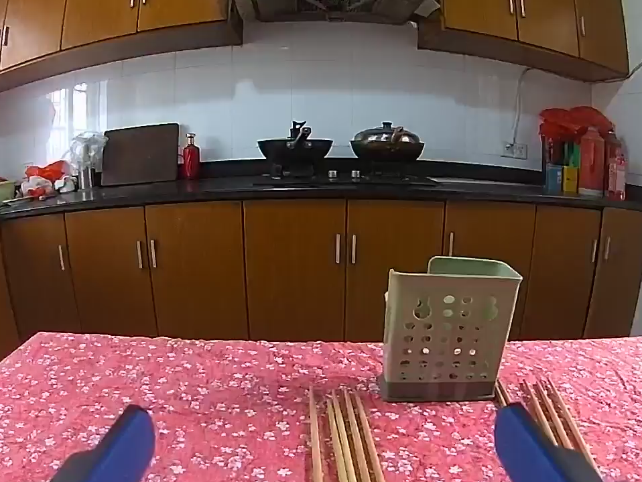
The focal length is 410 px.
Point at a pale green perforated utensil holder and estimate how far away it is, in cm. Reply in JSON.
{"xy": [445, 331], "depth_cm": 38.2}
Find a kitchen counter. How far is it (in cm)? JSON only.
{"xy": [328, 187], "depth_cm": 140.5}
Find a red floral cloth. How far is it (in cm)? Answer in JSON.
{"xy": [161, 395], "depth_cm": 40.7}
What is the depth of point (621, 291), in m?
1.61
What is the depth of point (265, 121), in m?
1.81
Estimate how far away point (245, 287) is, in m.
1.49
